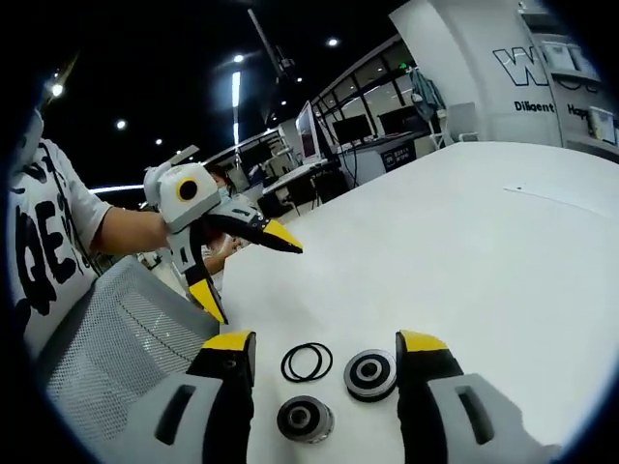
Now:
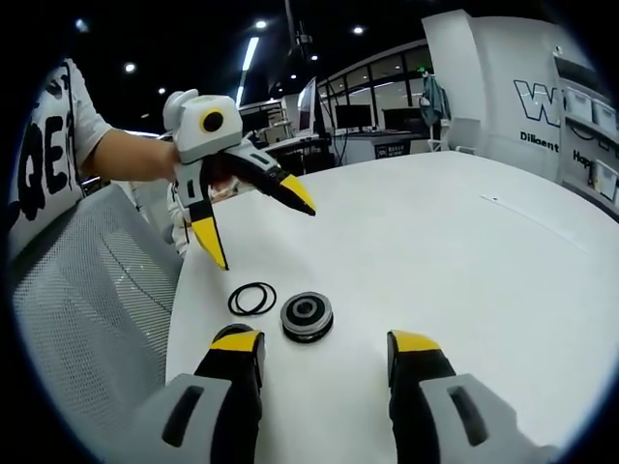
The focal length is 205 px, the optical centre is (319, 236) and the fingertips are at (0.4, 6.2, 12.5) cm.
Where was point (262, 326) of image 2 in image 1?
[324, 390]
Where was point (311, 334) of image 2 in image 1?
[379, 395]
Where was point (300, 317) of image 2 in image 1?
[366, 380]
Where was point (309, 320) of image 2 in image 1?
[376, 382]
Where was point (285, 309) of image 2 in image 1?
[348, 372]
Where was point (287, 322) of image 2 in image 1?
[352, 385]
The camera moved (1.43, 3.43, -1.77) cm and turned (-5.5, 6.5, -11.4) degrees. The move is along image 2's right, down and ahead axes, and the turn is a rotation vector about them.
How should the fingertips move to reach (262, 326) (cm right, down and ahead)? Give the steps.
Same point in image 1: (324, 390)
Lens distortion: too large to triangulate
Estimated depth ≈ 16.7 cm
Right of the camera ≈ -5.1 cm
Down from the camera ≈ 8.0 cm
Offset = (right, down, depth) − fingertips = (-5.1, 8.0, 16.7) − (0.4, 6.2, 12.5) = (-5.5, 1.8, 4.2) cm
Between the fingers? no
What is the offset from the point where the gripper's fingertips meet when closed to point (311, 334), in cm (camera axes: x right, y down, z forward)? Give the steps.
Same point in image 1: (379, 395)
Lens distortion: too large to triangulate
Estimated depth ≈ 14.2 cm
Right of the camera ≈ -0.6 cm
Down from the camera ≈ 7.4 cm
Offset = (right, down, depth) − fingertips = (-0.6, 7.4, 14.2) − (0.4, 6.2, 12.5) = (-1.0, 1.2, 1.7) cm
Between the fingers? no
